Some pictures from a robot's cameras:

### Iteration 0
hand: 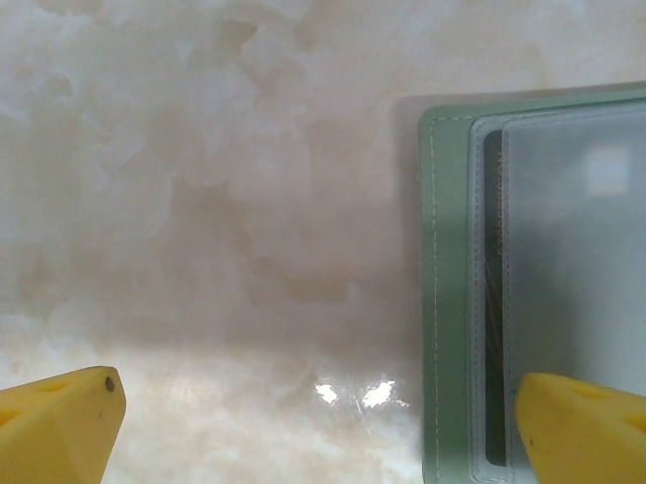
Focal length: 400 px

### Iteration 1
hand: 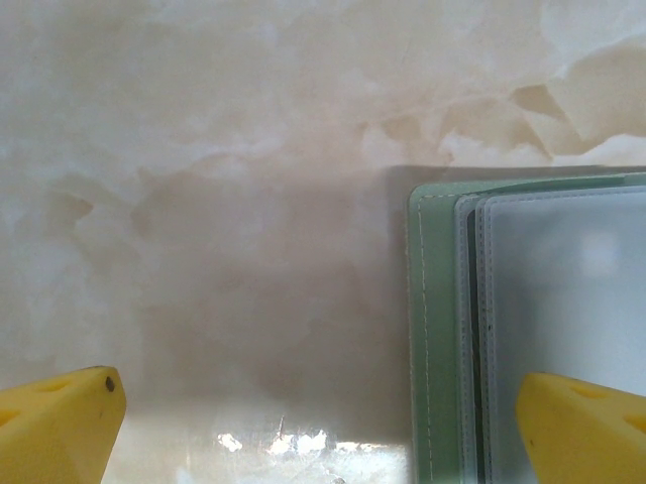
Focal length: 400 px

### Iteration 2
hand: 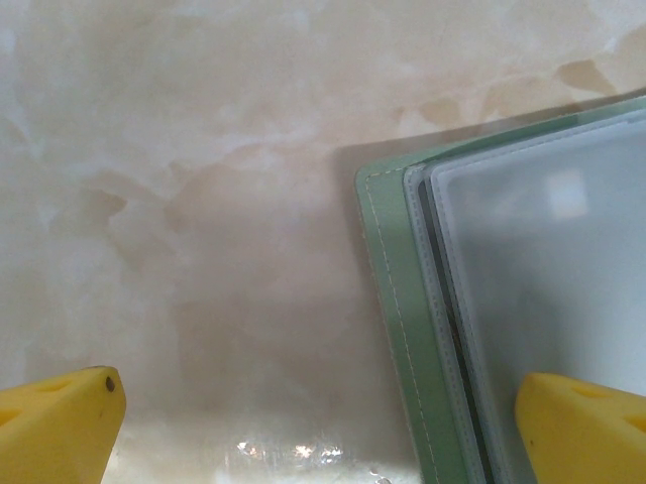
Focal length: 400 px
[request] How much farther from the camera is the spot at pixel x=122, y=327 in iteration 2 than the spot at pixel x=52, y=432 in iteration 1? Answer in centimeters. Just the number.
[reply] 4
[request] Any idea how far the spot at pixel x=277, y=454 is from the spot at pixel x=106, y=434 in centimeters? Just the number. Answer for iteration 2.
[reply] 5
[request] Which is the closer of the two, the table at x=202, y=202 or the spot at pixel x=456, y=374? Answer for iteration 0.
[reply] spot at pixel x=456, y=374
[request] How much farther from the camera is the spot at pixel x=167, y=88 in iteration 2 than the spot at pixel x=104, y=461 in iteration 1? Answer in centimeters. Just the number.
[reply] 2
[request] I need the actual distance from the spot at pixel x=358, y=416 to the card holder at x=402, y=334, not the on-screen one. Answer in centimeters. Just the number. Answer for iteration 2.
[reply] 3
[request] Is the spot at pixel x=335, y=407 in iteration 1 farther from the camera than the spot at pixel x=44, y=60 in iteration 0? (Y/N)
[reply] N
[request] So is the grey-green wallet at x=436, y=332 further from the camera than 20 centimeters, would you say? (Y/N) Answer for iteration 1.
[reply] N
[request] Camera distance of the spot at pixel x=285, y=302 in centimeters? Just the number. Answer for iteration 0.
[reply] 12
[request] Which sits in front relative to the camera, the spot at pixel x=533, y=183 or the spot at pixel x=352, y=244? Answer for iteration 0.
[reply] spot at pixel x=533, y=183
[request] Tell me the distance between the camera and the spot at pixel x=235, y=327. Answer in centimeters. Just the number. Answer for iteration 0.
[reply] 13
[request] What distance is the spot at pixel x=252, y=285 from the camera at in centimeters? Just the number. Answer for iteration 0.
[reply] 12
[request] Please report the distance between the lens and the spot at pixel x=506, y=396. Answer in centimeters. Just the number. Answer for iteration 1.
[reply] 10
